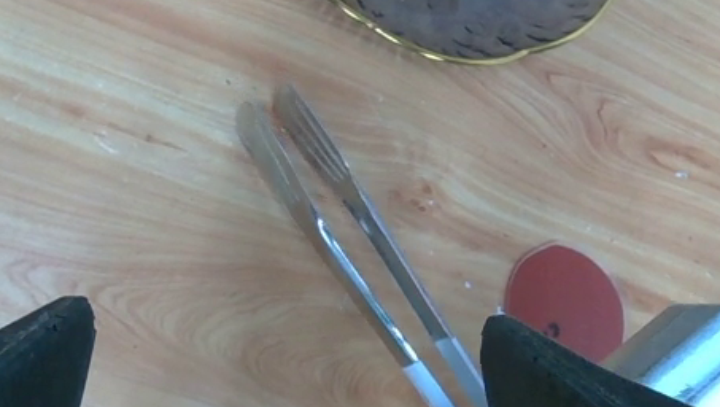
From where the picture was taken, pixel (170, 201) is about three hundred thirty-nine millimetres away.
As far as I can tell, pixel (372, 148) is three hundred eighty-two millimetres from the camera.
From pixel (361, 285) to pixel (696, 191) it is two hundred thirty-eight millimetres.
